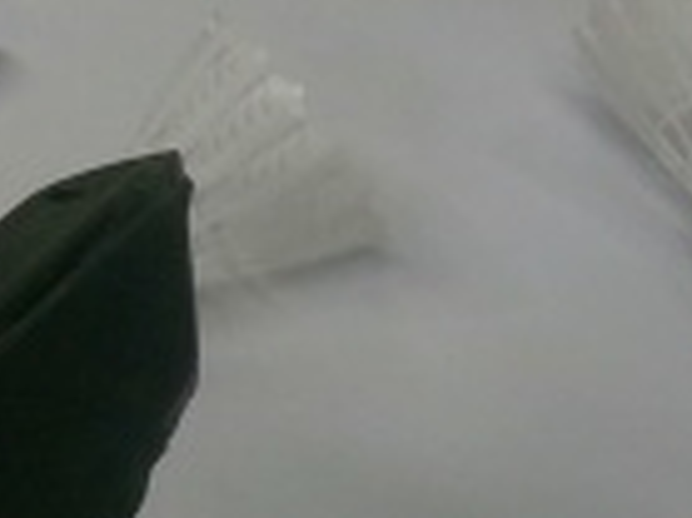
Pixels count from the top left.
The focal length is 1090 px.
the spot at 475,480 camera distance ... 22.8 centimeters.
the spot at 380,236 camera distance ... 27.1 centimeters.
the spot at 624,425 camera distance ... 23.3 centimeters.
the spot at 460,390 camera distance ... 24.2 centimeters.
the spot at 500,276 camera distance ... 26.1 centimeters.
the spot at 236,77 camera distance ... 22.4 centimeters.
